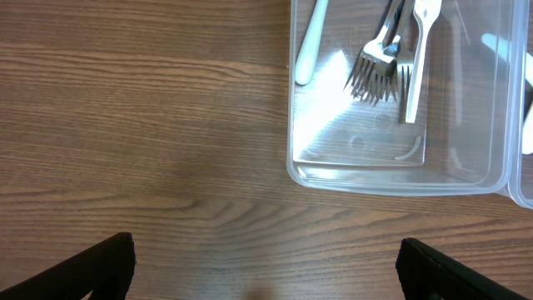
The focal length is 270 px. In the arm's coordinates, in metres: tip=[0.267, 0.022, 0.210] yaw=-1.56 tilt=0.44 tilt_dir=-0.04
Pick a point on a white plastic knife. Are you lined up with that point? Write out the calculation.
White plastic knife: at (487, 40)
Where the gripper would land: (261, 178)
Gap right in the image ≈ 0.262 m
Gap up in the image ≈ 0.164 m
Image right, in the arm's axes = (cos(yaw), sin(yaw)) = (cos(-1.56), sin(-1.56)) = (0.011, -1.000)
Image up, in the arm's axes = (-sin(yaw), cos(yaw)) = (1.000, 0.011)
Move = gap right × image right + gap up × image up = 0.262 × (0.011, -1.000) + 0.164 × (1.000, 0.011) = (0.167, -0.260) m
Target = tip + move = (0.267, 0.022) + (0.167, -0.260) = (0.434, -0.238) m
Distance to move = √(0.167² + (-0.260)²) = 0.309 m
Lined up (within 0.02 m)? 0.309 ≥ 0.02, so no
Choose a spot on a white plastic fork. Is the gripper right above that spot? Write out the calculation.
White plastic fork: at (425, 17)
Where the gripper would land: (261, 178)
Gap right in the image ≈ 0.181 m
Gap up in the image ≈ 0.183 m
Image right, in the arm's axes = (cos(yaw), sin(yaw)) = (cos(-1.56), sin(-1.56)) = (0.011, -1.000)
Image up, in the arm's axes = (-sin(yaw), cos(yaw)) = (1.000, 0.011)
Move = gap right × image right + gap up × image up = 0.181 × (0.011, -1.000) + 0.183 × (1.000, 0.011) = (0.185, -0.179) m
Target = tip + move = (0.267, 0.022) + (0.185, -0.179) = (0.452, -0.157) m
Distance to move = √(0.185² + (-0.179)²) = 0.257 m
Lined up (within 0.02 m)? 0.257 ≥ 0.02, so no
